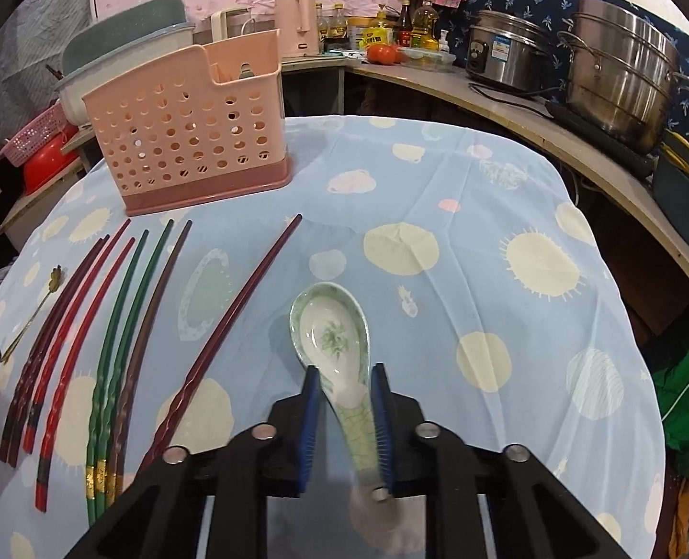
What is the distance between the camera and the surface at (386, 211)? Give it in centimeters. Somewhere near 22.4 cm.
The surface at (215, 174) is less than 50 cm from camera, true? yes
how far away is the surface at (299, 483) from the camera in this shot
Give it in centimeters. It's roughly 6.1 cm from the lens.
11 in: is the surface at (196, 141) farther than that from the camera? no
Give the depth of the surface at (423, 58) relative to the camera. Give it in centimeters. Looks like 69.2 cm.
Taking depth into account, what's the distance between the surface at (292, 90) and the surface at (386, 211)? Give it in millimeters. Approximately 827 mm.
